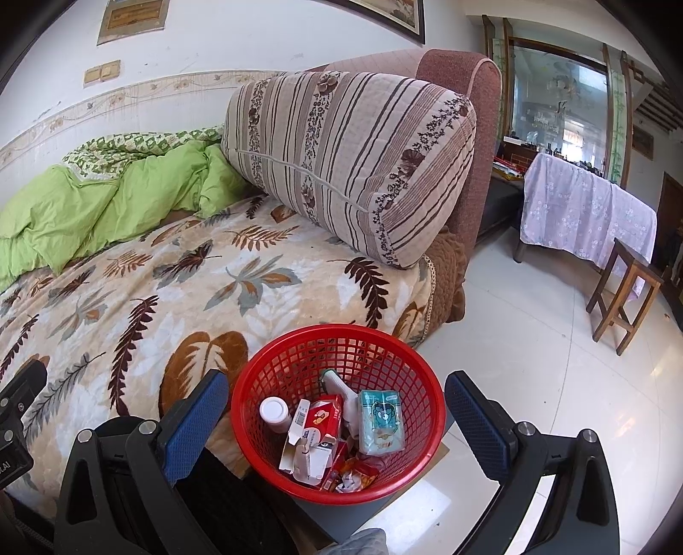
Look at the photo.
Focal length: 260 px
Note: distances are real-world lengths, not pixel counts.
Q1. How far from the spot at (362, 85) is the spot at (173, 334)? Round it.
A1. 49 cm

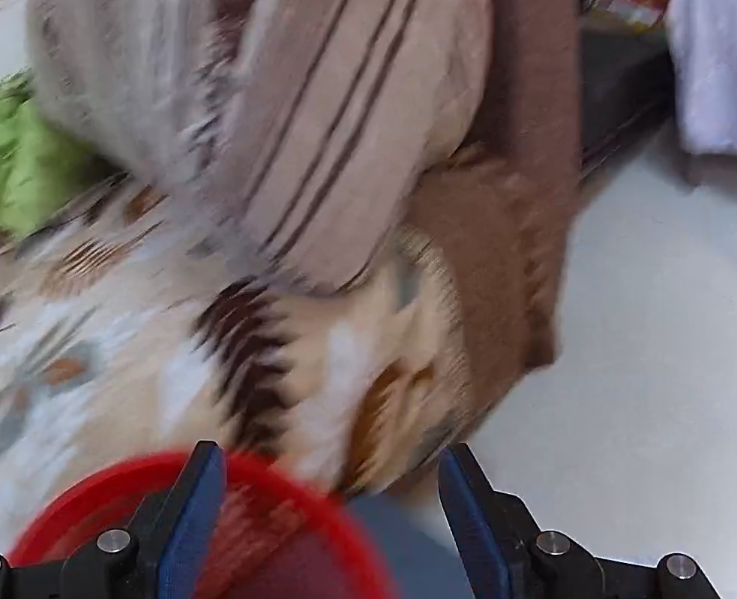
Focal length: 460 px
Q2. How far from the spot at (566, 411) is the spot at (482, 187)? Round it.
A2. 48 cm

